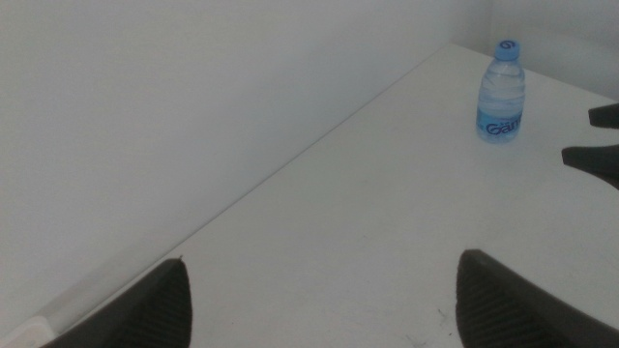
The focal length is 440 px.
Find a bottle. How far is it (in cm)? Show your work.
Pixel: (501, 90)
Endpoints: (480, 89), (523, 93)
Apparent size = sqrt((523 - 480)^2 + (93 - 89)^2) = 43 px
Actual size ≈ 5.9 cm
Depth = focal length * actual size / apparent size = 440 * 5.9 / 43 = 60.4 cm
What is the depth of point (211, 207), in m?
0.72
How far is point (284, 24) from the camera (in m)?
0.62
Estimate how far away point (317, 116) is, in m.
0.76
